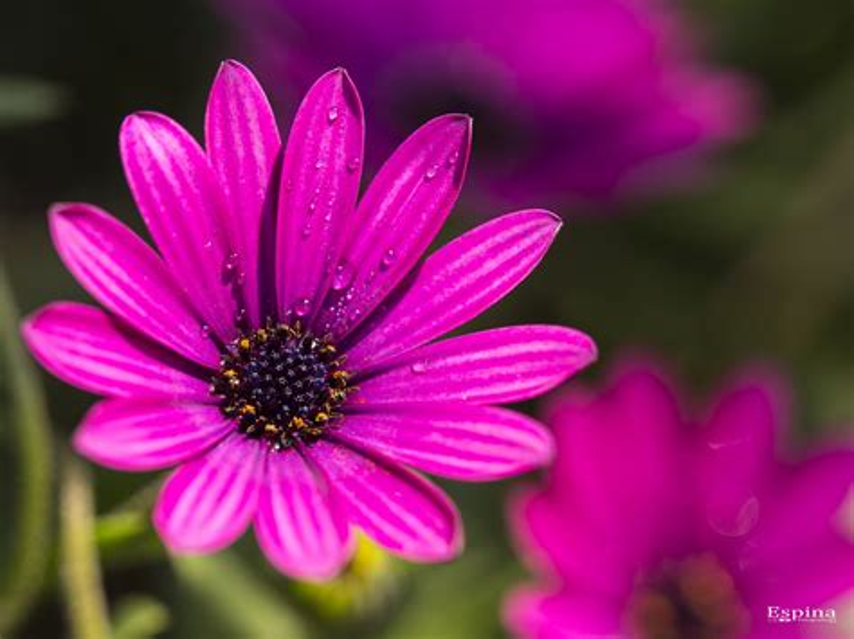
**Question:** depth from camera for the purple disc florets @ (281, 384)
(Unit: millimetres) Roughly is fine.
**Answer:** Approx. 212 mm

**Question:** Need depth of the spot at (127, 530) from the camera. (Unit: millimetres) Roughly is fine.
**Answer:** Approx. 203 mm

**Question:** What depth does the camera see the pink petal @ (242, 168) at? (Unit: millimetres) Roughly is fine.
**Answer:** Approx. 186 mm

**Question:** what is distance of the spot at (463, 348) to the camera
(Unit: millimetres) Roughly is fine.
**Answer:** Approx. 191 mm

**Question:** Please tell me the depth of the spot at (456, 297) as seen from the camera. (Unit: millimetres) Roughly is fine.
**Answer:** Approx. 191 mm

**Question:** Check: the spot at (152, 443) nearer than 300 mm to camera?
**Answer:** Yes

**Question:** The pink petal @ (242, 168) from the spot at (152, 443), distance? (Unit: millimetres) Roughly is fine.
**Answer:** Approx. 28 mm

